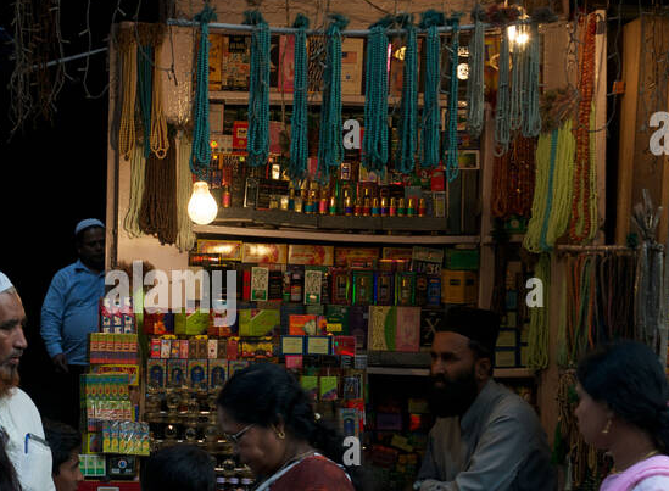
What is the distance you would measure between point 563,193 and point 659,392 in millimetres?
3074

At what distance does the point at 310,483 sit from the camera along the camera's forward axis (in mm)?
3470

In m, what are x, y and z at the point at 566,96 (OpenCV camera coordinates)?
(0.97, -0.62, 6.47)

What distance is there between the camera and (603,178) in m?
6.83

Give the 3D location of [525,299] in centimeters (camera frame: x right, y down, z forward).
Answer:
(97, 28, 773)

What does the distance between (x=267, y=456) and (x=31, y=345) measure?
6708 mm

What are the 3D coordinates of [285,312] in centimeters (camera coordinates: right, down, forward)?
(-24, 34, 747)

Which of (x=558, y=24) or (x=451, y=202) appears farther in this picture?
(x=451, y=202)

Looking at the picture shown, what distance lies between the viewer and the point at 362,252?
8.07 metres

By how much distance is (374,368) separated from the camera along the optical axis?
25.8 feet

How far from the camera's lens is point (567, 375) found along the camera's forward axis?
706cm

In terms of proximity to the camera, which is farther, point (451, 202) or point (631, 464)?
point (451, 202)

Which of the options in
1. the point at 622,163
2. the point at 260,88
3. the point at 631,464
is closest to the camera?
the point at 631,464

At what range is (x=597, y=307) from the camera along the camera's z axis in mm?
6695

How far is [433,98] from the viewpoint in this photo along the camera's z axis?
6077 millimetres

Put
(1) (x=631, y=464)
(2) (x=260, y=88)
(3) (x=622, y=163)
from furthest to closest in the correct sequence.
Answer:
(3) (x=622, y=163)
(2) (x=260, y=88)
(1) (x=631, y=464)

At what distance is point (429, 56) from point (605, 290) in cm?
139

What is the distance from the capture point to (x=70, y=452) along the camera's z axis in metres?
4.91

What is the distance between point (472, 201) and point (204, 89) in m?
2.51

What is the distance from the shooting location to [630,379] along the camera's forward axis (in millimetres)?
3624

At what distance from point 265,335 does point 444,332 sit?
0.83 m

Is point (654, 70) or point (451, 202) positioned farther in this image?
point (451, 202)

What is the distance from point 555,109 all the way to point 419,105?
22.7 inches
